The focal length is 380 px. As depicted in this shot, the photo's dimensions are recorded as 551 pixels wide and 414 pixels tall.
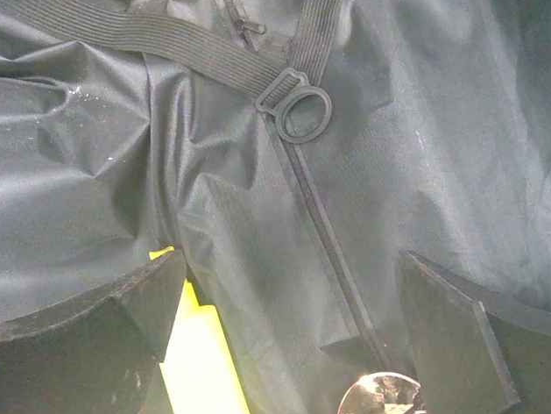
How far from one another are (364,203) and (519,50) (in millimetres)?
124

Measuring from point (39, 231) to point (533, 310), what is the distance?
22.4 cm

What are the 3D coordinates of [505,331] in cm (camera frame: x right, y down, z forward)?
(4.4, 2.4, 7.0)

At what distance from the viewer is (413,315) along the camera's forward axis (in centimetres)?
12.5

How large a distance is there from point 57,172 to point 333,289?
0.552 ft

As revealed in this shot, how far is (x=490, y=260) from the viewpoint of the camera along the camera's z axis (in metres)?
0.215

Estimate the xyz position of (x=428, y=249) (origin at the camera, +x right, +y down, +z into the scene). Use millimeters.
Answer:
(90, 25, 217)

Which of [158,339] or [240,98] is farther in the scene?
[240,98]

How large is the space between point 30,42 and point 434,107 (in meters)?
0.212

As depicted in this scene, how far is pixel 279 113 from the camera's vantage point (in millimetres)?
225

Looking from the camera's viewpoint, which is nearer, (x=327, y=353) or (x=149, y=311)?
(x=149, y=311)

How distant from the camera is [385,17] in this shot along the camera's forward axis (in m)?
0.207

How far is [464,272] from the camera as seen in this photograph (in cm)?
21.3

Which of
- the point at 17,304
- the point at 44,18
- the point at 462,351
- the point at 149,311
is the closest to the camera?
the point at 462,351

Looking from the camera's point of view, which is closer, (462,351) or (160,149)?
(462,351)

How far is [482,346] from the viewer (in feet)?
0.256

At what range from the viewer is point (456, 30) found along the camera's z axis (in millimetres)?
212

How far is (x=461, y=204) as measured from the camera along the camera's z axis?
0.705 ft

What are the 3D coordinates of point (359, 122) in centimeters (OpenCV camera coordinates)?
(4.9, -4.9, 21.7)

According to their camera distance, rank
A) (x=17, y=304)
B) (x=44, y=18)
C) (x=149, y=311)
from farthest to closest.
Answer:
(x=17, y=304)
(x=44, y=18)
(x=149, y=311)

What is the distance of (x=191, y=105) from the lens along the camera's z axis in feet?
0.703

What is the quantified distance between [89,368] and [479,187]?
8.35 inches

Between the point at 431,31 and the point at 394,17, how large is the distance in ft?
0.076
